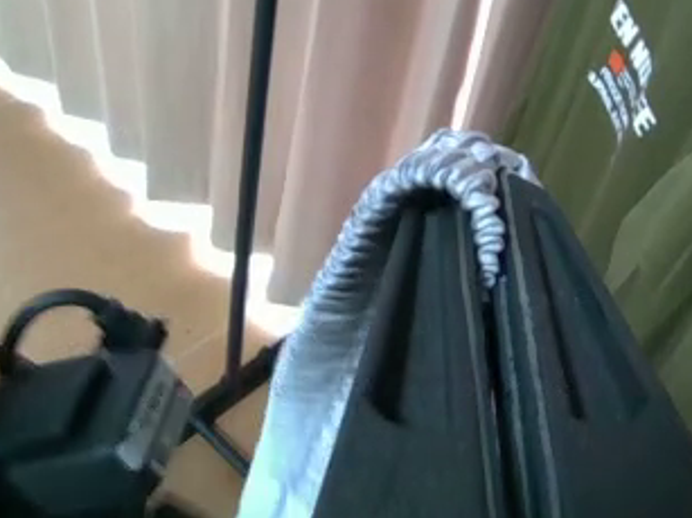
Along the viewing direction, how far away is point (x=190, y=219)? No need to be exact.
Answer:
About 133 centimeters.
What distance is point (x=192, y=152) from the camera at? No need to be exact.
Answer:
About 122 centimeters.
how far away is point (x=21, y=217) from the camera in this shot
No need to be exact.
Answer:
About 134 centimeters.
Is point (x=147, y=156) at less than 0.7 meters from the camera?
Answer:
Nope.
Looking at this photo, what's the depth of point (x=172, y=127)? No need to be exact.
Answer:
About 116 centimeters.
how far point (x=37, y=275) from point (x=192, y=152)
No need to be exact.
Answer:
About 33 centimeters.
